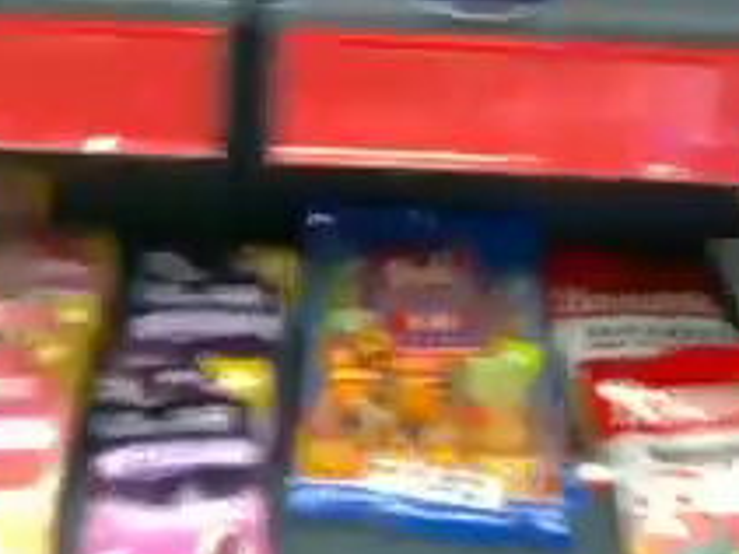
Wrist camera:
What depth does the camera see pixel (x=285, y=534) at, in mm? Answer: About 660 millimeters.
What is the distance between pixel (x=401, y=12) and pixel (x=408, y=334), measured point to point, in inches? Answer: About 16.1 inches.
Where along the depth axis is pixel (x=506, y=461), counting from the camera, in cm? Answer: About 68.1 centimeters.
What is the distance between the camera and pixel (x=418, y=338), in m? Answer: About 0.720 meters.
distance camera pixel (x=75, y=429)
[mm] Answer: About 678 millimeters.
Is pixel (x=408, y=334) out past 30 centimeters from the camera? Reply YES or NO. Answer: YES.
